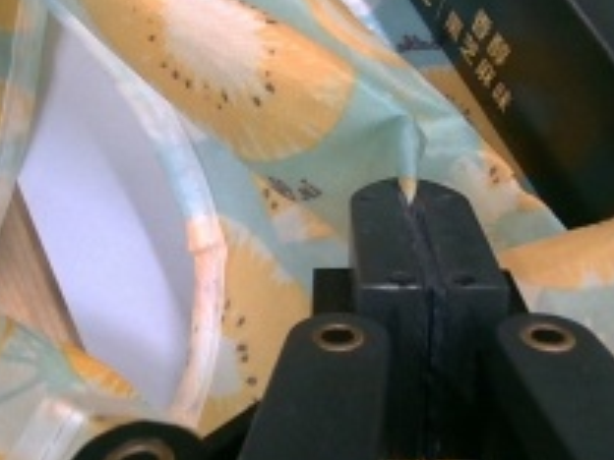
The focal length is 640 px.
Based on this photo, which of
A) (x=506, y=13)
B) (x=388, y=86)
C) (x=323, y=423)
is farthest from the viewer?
(x=506, y=13)

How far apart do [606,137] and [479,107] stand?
0.04 meters

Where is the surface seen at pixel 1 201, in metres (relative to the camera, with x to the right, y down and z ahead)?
(-0.081, -0.008, 0.176)

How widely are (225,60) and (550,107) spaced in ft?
0.27

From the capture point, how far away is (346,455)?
0.181 ft

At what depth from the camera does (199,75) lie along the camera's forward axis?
0.449ft

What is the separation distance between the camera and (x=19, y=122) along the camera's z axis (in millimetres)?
180

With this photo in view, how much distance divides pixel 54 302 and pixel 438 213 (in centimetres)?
11.6

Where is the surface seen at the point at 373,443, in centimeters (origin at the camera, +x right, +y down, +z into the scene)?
(0.6, 1.9, 5.7)

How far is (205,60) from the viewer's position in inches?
5.09

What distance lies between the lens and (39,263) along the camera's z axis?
0.17 metres

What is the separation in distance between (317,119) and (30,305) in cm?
9.9

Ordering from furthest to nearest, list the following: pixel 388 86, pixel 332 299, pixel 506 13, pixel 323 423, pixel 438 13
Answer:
pixel 438 13 > pixel 506 13 > pixel 388 86 > pixel 332 299 > pixel 323 423

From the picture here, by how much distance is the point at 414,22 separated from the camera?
187 millimetres

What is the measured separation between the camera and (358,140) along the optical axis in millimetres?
117

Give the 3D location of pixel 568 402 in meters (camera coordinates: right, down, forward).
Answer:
(0.025, 0.016, 0.060)

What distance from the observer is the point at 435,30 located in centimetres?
18.1

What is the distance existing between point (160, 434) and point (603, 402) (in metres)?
0.04

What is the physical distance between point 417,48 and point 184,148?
2.91 inches

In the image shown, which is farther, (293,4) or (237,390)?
(237,390)

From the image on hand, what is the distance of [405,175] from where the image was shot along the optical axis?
0.11 meters

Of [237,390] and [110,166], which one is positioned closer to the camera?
[237,390]

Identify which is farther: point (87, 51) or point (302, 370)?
point (87, 51)
